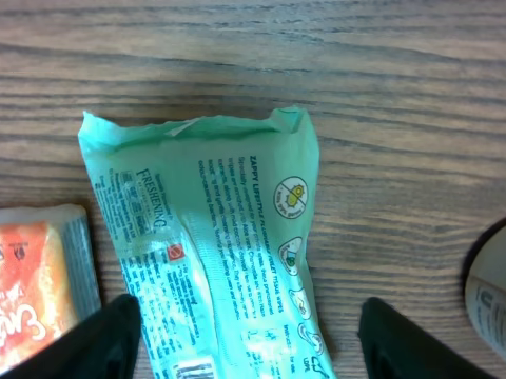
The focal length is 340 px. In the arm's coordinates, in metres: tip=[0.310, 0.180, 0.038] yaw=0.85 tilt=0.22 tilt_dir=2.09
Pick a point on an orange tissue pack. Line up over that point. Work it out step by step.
Orange tissue pack: at (8, 293)
Going straight down, the gripper lands at: (248, 279)
Error right in the picture ≈ -0.080 m
Error up in the picture ≈ -0.003 m
Picture right, in the arm's axes = (cos(yaw), sin(yaw)) = (cos(0.85), sin(0.85)) = (0.660, 0.751)
Picture up, in the arm's axes = (-sin(yaw), cos(yaw)) = (-0.751, 0.660)
Move = error right * picture right + error up * picture up = -0.080 * (0.660, 0.751) + (-0.003) * (-0.751, 0.660) = (-0.051, -0.062) m
New position = tip + move = (0.310, 0.180) + (-0.051, -0.062) = (0.259, 0.118) m
Length of the move = sqrt((-0.051)^2 + (-0.062)^2) = 0.080 m
Lined up before the move (within 0.02 m)? 0.080 >= 0.02, so no
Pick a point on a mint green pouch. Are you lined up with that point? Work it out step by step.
Mint green pouch: at (203, 180)
Going straight down, the gripper lands at: (248, 279)
Error right in the picture ≈ -0.013 m
Error up in the picture ≈ 0.035 m
Picture right, in the arm's axes = (cos(yaw), sin(yaw)) = (cos(0.85), sin(0.85)) = (0.660, 0.751)
Picture up, in the arm's axes = (-sin(yaw), cos(yaw)) = (-0.751, 0.660)
Move = error right * picture right + error up * picture up = -0.013 * (0.660, 0.751) + 0.035 * (-0.751, 0.660) = (-0.035, 0.013) m
New position = tip + move = (0.310, 0.180) + (-0.035, 0.013) = (0.275, 0.193) m
Length of the move = sqrt((-0.035)^2 + 0.013^2) = 0.037 m
Lined up (within 0.02 m)? 0.037 >= 0.02, so no
